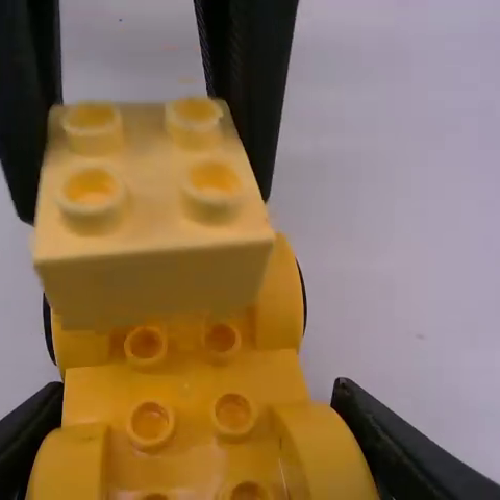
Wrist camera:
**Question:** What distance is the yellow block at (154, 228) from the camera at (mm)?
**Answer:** 57 millimetres

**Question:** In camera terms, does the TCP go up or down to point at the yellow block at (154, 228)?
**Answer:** up

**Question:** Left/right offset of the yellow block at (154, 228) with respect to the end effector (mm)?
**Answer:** left by 6 millimetres

